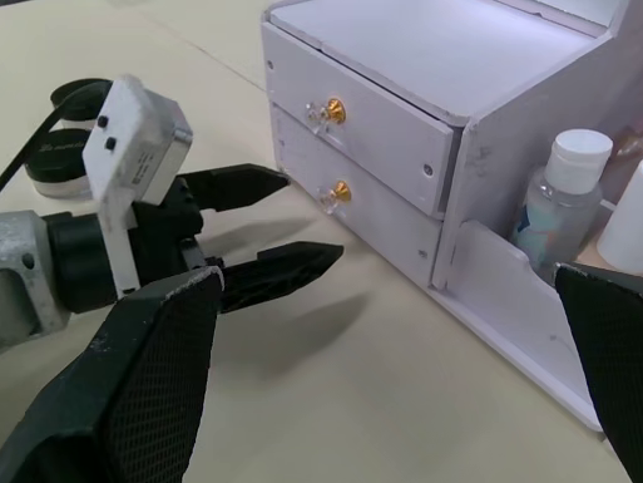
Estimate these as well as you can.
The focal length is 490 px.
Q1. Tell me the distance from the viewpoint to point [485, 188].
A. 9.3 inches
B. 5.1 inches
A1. A

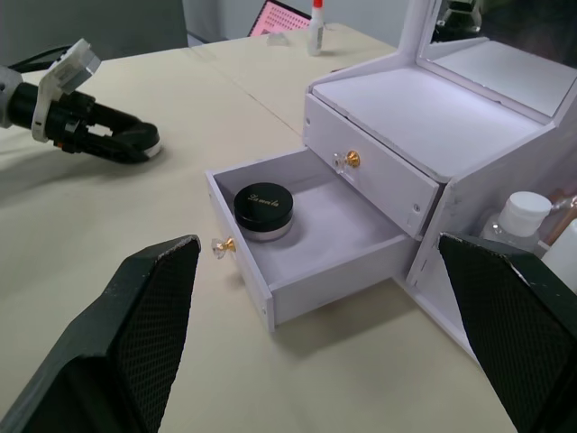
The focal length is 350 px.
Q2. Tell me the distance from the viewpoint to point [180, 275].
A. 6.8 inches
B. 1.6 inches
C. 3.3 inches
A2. C

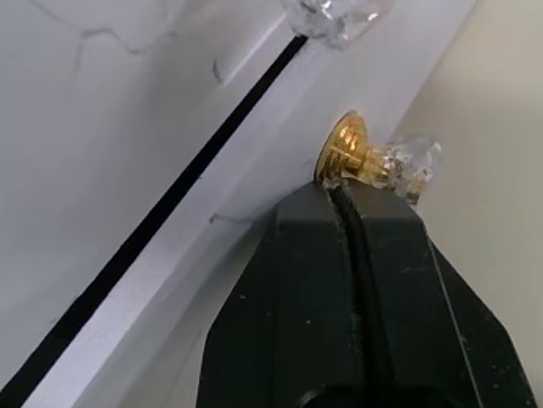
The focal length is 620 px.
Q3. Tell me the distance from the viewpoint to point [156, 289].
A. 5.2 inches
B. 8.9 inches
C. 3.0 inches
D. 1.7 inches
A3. C

